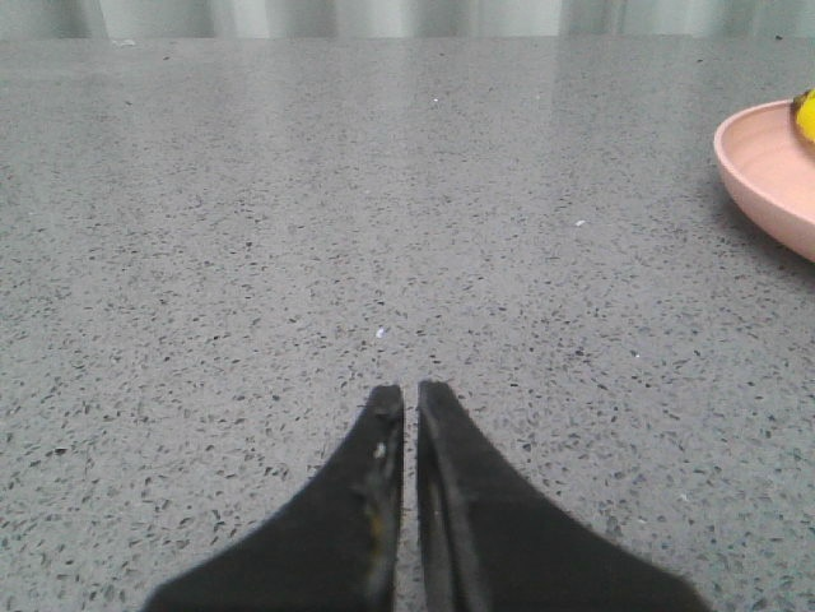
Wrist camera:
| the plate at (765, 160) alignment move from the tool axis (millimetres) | 185 right and 16 up |
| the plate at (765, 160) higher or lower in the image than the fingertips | higher |
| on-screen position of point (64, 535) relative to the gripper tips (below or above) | below |
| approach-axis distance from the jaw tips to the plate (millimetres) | 223 |
